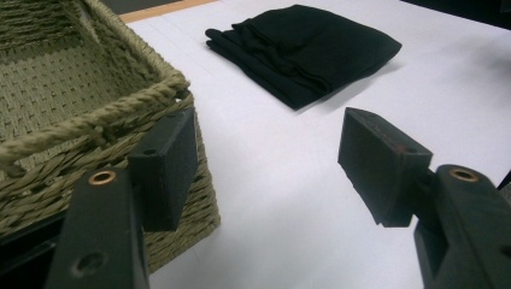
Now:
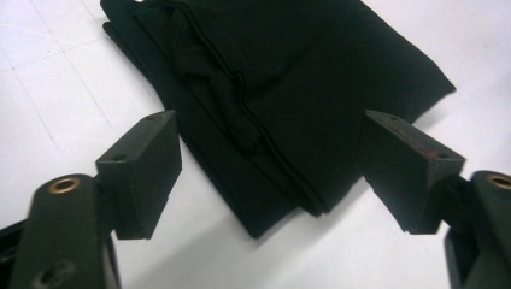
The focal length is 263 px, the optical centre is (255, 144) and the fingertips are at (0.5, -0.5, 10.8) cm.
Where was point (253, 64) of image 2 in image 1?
[286, 41]
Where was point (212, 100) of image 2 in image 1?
[267, 58]
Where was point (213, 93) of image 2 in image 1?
[267, 55]
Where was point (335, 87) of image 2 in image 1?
[333, 49]
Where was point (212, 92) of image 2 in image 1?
[266, 55]
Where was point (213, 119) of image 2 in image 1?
[268, 66]
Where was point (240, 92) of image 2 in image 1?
[281, 52]
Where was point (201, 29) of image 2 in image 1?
[258, 31]
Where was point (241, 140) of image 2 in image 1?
[283, 69]
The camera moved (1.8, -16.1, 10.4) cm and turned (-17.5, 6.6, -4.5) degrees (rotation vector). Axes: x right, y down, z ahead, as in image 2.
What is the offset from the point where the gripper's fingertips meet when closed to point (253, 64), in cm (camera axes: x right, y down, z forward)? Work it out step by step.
Match in image 1: (286, 41)
Lens distortion: small
With the camera's turn undone = (286, 41) rotated by (17.5, -6.6, 4.5) degrees = (271, -64)
Disparity in y = -64 - 64 = -128 px
Pixels from centre = -64 - 144 = -208 px
Depth = (focal length × move down - pixels from centre × move ahead) / disparity = (263 × (-16.1) - (-208) × 10.4) / (-128) = (-4234.3 - (-2163.2)) / (-128) = -2071.1 / (-128) = 16.2 cm
Right of the camera = (x - centre x) × depth / focal length = (253 - 255) × 16.2 / 263 = -0.1 cm
Down from the camera = (y - centre y) × depth / focal length = (64 - 144) × 16.2 / 263 = -4.9 cm
From the fingertips = (right, down, depth) - fingertips = (-0.1, -4.9, 16.2) - (0.5, -0.5, 10.8) = (-0.6, -4.4, 5.4) cm
Is that point where the fingertips would close? no
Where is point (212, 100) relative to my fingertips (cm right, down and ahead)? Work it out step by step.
Match in image 1: (267, 58)
Lens distortion: small
With the camera's turn undone = (267, 58) rotated by (17.5, -6.6, 4.5) degrees = (247, -44)
Disparity in y = -44 - 100 = -144 px
Pixels from centre = -44 - 144 = -188 px
Depth = (focal length × move down - pixels from centre × move ahead) / disparity = (263 × (-16.1) - (-188) × 10.4) / (-144) = (-4234.3 - (-1955.2)) / (-144) = -2279.1 / (-144) = 15.8 cm
Right of the camera = (x - centre x) × depth / focal length = (212 - 255) × 15.8 / 263 = -2.6 cm
Down from the camera = (y - centre y) × depth / focal length = (100 - 144) × 15.8 / 263 = -2.6 cm
From the fingertips = (right, down, depth) - fingertips = (-2.6, -2.6, 15.8) - (0.5, -0.5, 10.8) = (-3.1, -2.1, 5.0) cm
Is that point where the fingertips would close? no
